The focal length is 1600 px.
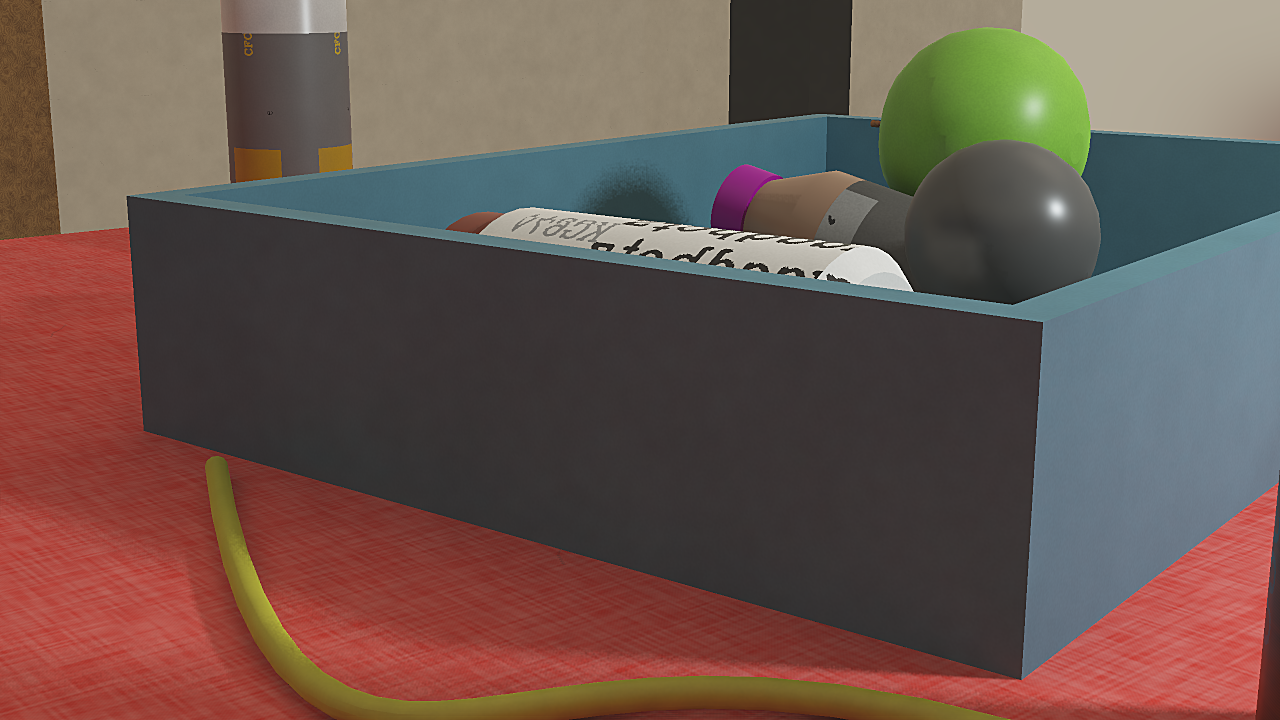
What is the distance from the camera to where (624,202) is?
66.4cm

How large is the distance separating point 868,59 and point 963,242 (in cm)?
513.8

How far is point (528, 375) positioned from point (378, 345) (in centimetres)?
5.4

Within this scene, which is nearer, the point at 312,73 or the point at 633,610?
the point at 633,610

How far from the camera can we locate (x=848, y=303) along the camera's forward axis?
1.103ft

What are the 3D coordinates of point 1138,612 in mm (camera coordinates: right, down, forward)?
(113, 57, 362)

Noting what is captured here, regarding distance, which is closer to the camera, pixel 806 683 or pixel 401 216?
pixel 806 683

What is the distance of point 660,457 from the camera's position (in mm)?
376

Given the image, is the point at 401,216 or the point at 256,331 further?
the point at 401,216

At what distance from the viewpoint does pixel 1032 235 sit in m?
0.445

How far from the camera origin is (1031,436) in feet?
1.035

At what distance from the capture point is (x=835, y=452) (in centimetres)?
34.5

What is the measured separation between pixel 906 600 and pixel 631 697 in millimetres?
68

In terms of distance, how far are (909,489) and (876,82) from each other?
17.396 feet

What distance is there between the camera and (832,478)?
0.347 meters

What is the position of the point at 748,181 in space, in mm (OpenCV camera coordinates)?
(38, -63, 562)

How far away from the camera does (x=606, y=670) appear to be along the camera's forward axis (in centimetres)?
33.1
